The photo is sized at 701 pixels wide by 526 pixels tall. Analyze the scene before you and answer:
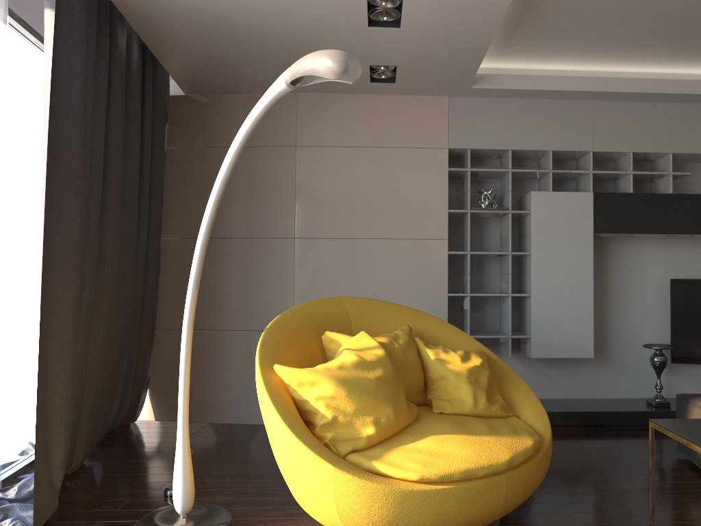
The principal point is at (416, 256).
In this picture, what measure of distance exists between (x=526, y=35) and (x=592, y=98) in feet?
3.27

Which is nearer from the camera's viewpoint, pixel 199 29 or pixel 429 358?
pixel 429 358

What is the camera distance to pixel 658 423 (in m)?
2.28

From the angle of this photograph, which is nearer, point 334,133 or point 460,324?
point 334,133

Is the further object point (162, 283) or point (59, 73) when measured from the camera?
point (162, 283)

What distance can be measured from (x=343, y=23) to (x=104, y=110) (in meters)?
1.40

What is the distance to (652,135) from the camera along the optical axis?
4.72 meters

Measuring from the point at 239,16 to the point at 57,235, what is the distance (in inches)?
57.4

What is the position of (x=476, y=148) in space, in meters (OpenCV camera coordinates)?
(0.46, -0.83, 4.63)

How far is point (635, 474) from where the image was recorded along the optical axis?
11.2 feet

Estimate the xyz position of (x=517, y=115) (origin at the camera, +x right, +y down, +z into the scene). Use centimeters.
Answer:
(78, -110, 466)

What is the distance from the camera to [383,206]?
457 cm

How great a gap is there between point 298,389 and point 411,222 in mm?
2303

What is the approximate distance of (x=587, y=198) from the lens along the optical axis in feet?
15.3

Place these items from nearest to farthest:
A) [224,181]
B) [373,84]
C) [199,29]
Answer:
[224,181] < [199,29] < [373,84]

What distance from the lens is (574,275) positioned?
15.2 feet

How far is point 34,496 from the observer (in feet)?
8.36

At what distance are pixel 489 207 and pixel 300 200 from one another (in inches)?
61.0

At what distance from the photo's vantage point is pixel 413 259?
4.57m

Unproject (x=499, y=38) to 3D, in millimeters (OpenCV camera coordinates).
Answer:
(548, -1444, 3984)

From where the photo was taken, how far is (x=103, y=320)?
11.4ft

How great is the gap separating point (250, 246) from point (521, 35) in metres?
2.45

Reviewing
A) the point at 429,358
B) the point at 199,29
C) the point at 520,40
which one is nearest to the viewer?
the point at 429,358
